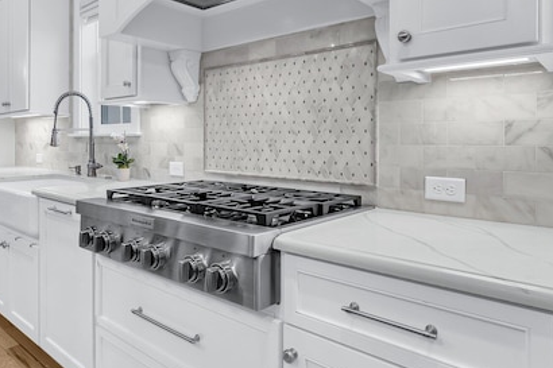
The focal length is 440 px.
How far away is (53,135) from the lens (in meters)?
2.69

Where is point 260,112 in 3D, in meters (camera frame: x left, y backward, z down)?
(0.08, -2.11, -0.34)

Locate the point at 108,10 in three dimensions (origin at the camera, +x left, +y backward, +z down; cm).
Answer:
(82, -202, -85)

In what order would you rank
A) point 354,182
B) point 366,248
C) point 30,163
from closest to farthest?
point 366,248 → point 354,182 → point 30,163

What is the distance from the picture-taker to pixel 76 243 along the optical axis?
6.18 ft

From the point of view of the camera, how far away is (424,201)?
1.66 metres

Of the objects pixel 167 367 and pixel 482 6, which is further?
pixel 167 367

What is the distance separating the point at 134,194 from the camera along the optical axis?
5.67ft

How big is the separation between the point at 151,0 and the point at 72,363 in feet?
5.54

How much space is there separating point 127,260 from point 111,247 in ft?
0.40

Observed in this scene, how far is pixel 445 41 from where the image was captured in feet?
4.12

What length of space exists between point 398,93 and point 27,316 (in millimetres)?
2187

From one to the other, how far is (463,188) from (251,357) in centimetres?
90

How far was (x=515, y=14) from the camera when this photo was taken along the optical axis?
117 cm

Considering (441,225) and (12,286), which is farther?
(12,286)

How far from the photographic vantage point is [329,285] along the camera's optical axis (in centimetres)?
112

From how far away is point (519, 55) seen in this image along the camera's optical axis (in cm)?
120

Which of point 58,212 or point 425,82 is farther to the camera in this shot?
point 58,212

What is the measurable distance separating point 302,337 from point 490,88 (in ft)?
3.28

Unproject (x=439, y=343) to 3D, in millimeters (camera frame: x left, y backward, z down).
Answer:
(-330, -975, 328)

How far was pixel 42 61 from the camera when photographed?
3224 mm

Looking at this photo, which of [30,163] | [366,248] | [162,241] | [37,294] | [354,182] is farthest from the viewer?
[30,163]

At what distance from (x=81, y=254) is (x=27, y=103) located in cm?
195
